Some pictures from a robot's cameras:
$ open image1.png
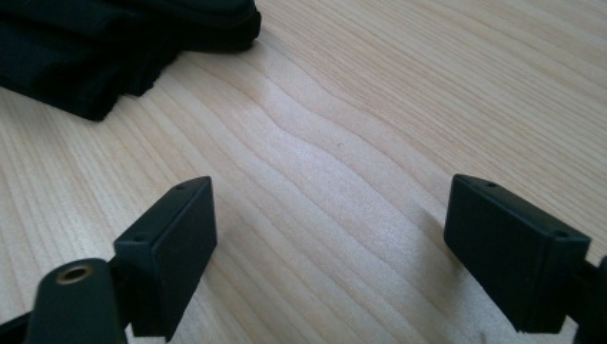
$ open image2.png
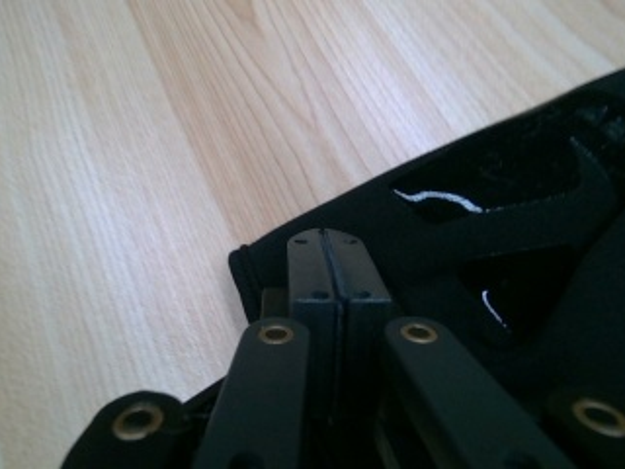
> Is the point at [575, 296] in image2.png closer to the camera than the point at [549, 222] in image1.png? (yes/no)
no
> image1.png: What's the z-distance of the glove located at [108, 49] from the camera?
around 124 mm
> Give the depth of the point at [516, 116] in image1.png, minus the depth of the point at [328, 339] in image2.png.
53 mm
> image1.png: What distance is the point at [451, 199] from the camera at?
around 85 mm
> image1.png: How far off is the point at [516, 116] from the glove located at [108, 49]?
around 169 mm
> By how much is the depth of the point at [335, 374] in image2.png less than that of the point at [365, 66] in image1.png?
65 mm
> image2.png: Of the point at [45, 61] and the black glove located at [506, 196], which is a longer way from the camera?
the point at [45, 61]
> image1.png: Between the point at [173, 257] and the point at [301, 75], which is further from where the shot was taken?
the point at [301, 75]
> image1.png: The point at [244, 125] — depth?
around 126 mm
